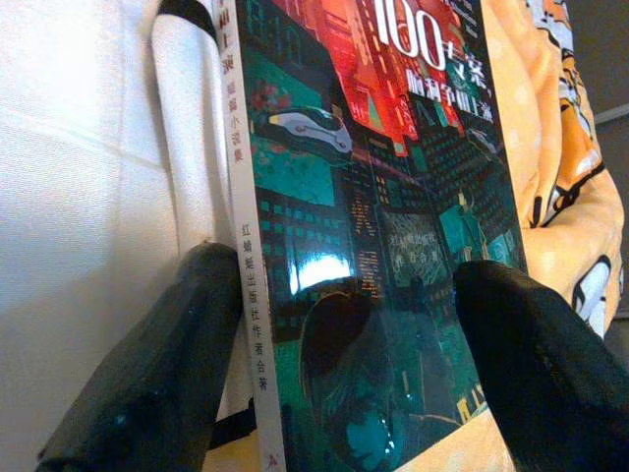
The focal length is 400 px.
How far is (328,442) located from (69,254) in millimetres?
68

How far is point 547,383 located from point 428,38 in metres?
0.130

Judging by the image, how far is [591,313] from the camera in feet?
0.872

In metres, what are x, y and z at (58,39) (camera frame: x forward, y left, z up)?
(0.086, 0.056, 0.043)

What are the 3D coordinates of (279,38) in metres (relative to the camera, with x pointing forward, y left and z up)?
(0.098, 0.009, 0.049)

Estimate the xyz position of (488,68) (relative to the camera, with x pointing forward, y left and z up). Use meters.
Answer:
(0.183, -0.079, 0.077)

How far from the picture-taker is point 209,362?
0.075 meters

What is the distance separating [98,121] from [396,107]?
85 millimetres

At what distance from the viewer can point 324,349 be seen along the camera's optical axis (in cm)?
9.2

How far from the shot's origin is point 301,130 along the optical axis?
9.8 centimetres

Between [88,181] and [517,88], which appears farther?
[517,88]

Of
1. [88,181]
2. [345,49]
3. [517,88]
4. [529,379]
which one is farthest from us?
[517,88]

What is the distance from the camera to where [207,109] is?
0.302 ft

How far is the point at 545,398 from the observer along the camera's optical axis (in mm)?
63

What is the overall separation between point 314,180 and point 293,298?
1.17 inches

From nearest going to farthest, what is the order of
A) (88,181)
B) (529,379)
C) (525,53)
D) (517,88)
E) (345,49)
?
1. (529,379)
2. (88,181)
3. (345,49)
4. (517,88)
5. (525,53)

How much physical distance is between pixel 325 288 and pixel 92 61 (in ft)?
0.245

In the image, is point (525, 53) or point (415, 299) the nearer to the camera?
point (415, 299)

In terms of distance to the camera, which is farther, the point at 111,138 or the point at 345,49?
the point at 345,49

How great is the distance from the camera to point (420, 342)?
117 millimetres

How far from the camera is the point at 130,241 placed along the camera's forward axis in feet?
0.299

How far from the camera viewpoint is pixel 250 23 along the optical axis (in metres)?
0.093

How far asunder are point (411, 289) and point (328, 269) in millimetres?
33
